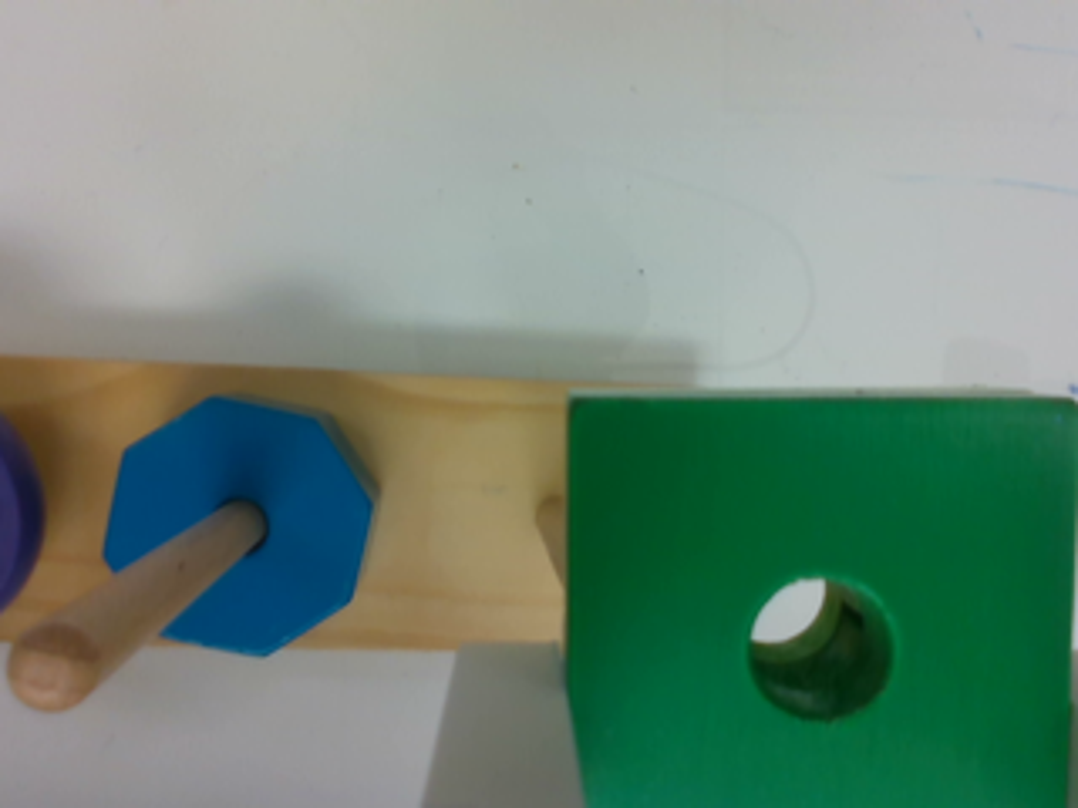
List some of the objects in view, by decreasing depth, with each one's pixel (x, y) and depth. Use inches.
- wooden peg board: [463, 469], 12.6 in
- blue octagonal block: [298, 466], 11.4 in
- purple round block: [21, 493], 11.1 in

